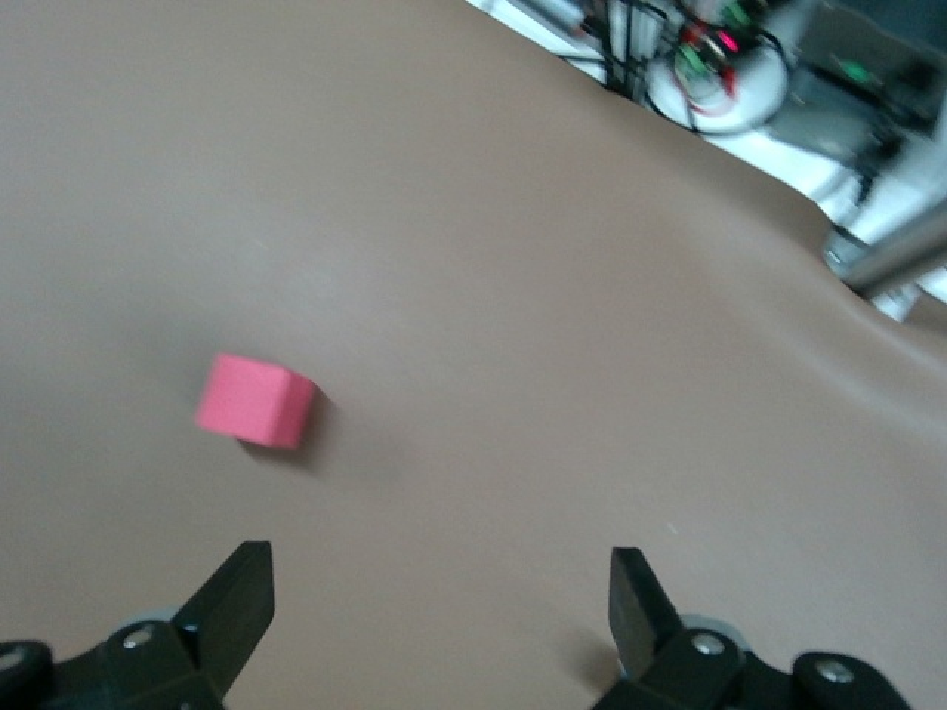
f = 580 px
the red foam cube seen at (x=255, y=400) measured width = 7.9 centimetres
